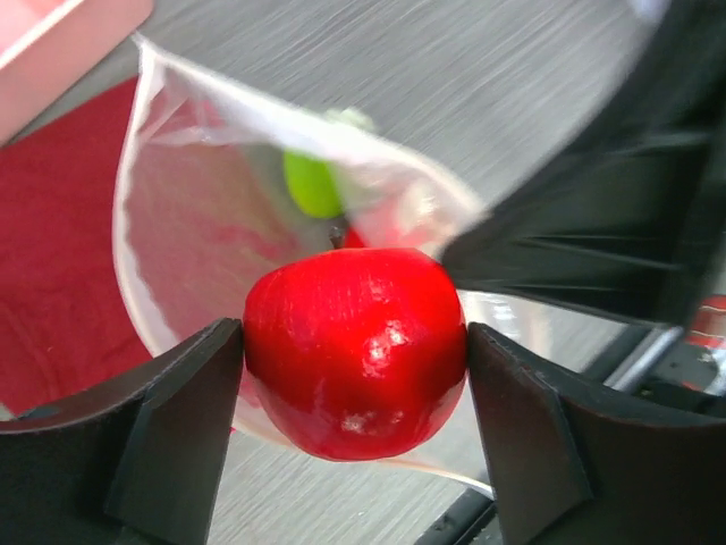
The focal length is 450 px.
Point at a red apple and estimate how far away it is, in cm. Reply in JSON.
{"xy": [354, 328], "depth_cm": 12.1}
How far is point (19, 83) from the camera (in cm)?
26.1
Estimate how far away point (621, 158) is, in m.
0.129
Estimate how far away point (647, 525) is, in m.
0.061
